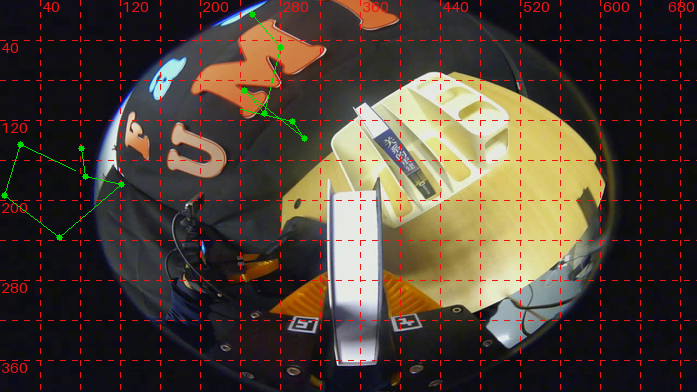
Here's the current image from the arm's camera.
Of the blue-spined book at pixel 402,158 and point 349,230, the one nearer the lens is point 349,230.
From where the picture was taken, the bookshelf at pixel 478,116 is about 25.5 cm away.
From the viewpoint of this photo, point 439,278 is 32.6 cm away.
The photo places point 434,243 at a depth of 36.4 cm.
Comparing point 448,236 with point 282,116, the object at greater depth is point 282,116.
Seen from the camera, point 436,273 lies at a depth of 33.3 cm.
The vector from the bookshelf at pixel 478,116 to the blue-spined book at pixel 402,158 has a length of 22.7 cm.
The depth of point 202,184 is 59.5 cm.
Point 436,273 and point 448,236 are 10.3 cm apart.
